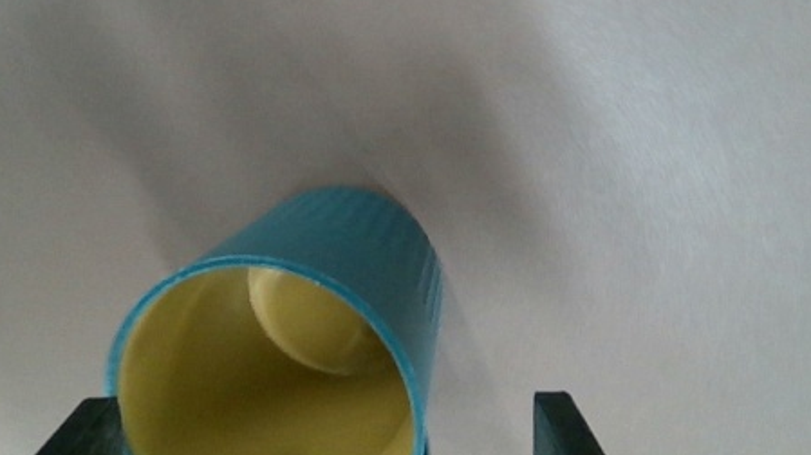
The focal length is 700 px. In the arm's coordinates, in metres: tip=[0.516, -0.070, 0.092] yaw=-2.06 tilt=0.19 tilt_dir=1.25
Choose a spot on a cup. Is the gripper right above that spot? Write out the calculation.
Cup: pixel (271, 367)
Spot straight below the gripper: (390, 277)
Gap right in the picture ≈ -0.040 m
Gap up in the picture ≈ -0.028 m
Picture right, in the arm's axes = (cos(yaw), sin(yaw)) = (cos(-2.06), sin(-2.06)) = (-0.470, -0.883)
Picture up, in the arm's axes = (-sin(yaw), cos(yaw)) = (0.883, -0.470)
Move = gap right × picture right + gap up × picture up = -0.040 × (-0.470, -0.883) + (-0.028) × (0.883, -0.470) = (-0.006, 0.048) m
New position = tip + move = (0.516, -0.070) + (-0.006, 0.048) = (0.510, -0.022) m
Length of the move = √((-0.006)² + 0.048²) = 0.048 m
Lined up (within 0.02 m)? 0.048 ≥ 0.02, so no
